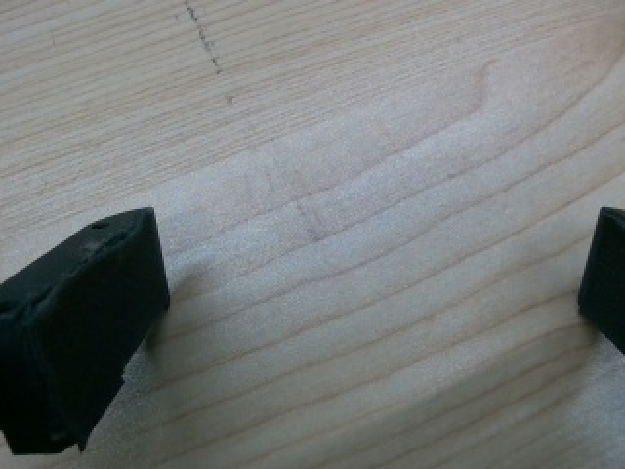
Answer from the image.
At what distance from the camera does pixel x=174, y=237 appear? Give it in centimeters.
roughly 10.3 centimeters
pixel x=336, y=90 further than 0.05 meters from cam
yes
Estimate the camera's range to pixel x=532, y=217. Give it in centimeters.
roughly 10.0 centimeters
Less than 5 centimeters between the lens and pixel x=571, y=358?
no
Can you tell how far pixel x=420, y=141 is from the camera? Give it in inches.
roughly 4.3 inches
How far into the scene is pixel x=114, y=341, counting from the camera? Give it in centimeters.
roughly 7.0 centimeters
